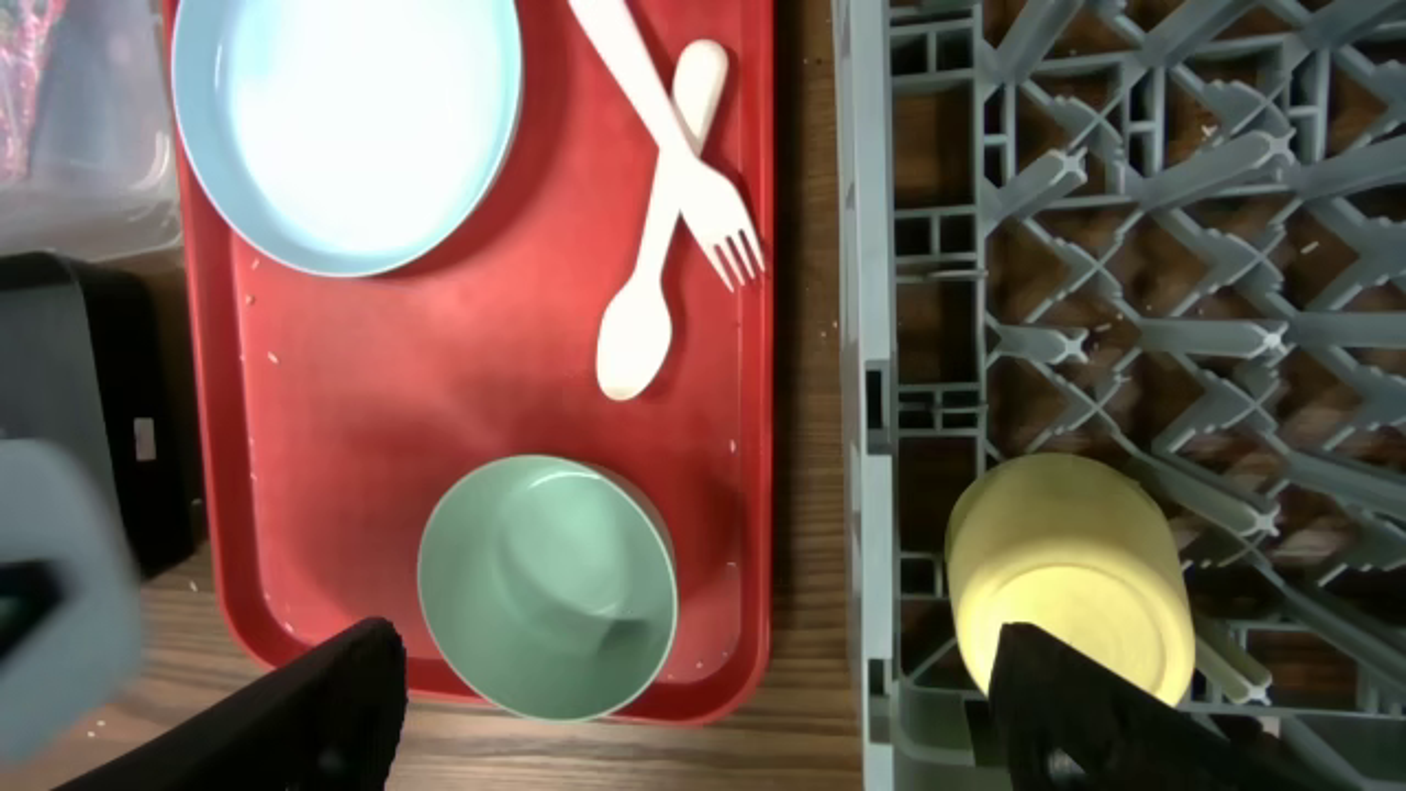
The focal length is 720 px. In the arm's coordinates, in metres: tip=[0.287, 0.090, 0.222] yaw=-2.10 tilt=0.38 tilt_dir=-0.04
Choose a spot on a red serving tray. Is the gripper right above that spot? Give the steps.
Red serving tray: pixel (383, 381)
Going straight down, the gripper lands at: (794, 424)
Gap right in the picture ≈ -0.208 m
Gap up in the picture ≈ 0.016 m
Picture right, in the arm's axes = (cos(yaw), sin(yaw)) = (cos(-2.10), sin(-2.10)) = (-0.505, -0.863)
Picture up, in the arm's axes = (-sin(yaw), cos(yaw)) = (0.863, -0.505)
Move = gap right × picture right + gap up × picture up = -0.208 × (-0.505, -0.863) + 0.016 × (0.863, -0.505) = (0.119, 0.171) m
New position = tip + move = (0.287, 0.090) + (0.119, 0.171) = (0.406, 0.261) m
Length of the move = √(0.119² + 0.171²) = 0.208 m
Lined up (within 0.02 m)? 0.208 ≥ 0.02, so no
